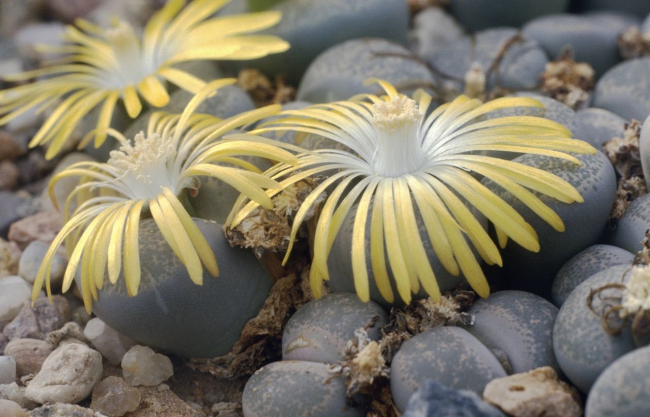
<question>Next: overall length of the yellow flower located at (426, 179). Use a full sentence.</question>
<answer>The estimate for the length of the yellow flower located at (426, 179) is 3.6 centimeters.</answer>
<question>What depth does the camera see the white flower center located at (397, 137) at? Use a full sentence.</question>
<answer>The white flower center located at (397, 137) is at a depth of 10.8 centimeters.</answer>
